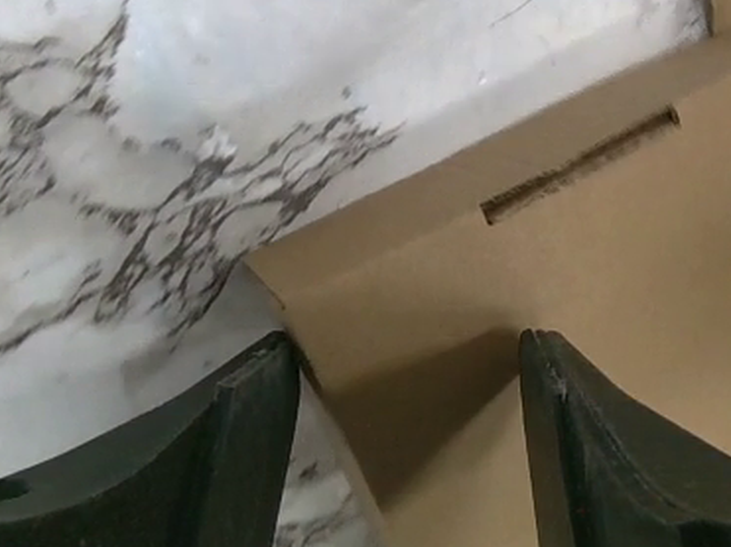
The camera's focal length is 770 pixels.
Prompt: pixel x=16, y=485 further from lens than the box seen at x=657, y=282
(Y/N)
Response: N

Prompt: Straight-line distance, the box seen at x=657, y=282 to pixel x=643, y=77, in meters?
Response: I get 0.051 meters.

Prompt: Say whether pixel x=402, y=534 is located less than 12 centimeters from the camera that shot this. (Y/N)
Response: N

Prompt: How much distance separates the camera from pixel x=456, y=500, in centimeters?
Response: 16.2 centimeters or so.

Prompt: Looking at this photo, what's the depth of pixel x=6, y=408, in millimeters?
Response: The camera is 149 millimeters from pixel x=6, y=408.

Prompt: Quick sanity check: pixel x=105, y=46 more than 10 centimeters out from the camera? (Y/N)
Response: Y

